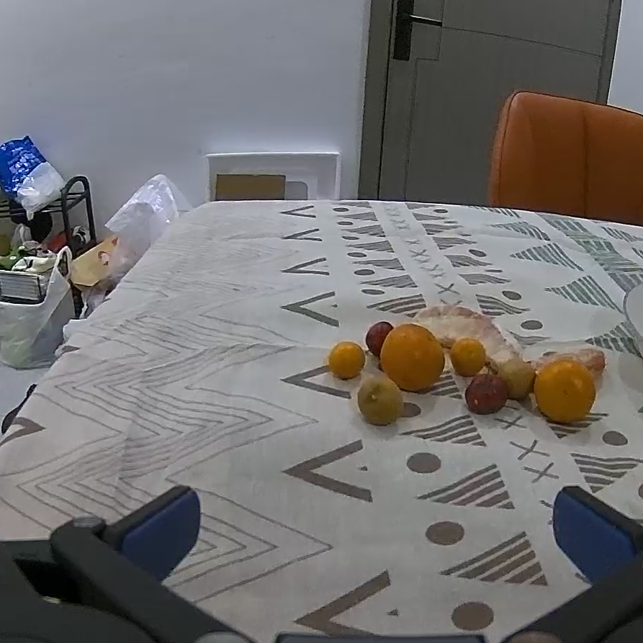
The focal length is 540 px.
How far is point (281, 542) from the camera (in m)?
0.23
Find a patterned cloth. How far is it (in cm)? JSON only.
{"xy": [338, 524], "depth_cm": 24.5}
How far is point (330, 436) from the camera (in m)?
0.29
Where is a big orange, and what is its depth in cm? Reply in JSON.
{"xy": [410, 352], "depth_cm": 32.5}
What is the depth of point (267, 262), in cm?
48.7
